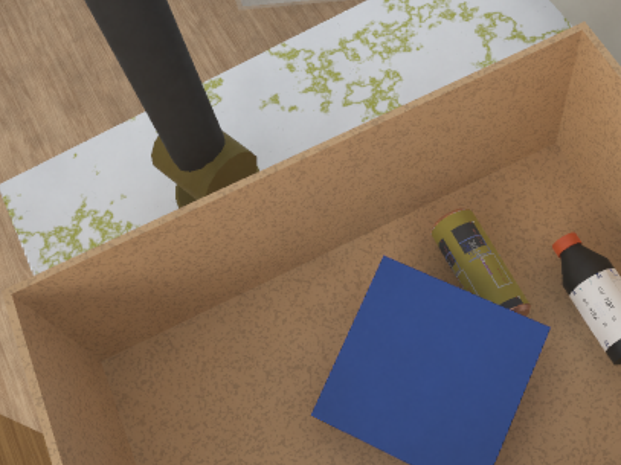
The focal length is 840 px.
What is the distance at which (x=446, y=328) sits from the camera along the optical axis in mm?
844

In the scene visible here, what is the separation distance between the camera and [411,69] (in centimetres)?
106.3

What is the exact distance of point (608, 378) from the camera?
86.5cm

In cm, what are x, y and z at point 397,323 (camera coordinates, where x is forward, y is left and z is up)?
(85.6, -8.9, -9.3)

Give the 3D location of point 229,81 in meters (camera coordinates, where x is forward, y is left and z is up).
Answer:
(1.095, 0.105, 0.197)

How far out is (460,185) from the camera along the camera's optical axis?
97.2cm

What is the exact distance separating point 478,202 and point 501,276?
0.413 ft

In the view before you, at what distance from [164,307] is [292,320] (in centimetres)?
14.1

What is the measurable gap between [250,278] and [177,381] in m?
0.14

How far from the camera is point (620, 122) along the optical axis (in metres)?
0.81

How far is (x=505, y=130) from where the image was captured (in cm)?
90.3

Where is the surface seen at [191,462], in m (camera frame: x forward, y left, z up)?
(0.895, 0.123, -0.240)

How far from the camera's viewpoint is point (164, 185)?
104.4 centimetres

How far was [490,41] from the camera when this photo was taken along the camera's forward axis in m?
1.06

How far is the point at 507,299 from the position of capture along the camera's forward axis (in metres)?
0.86
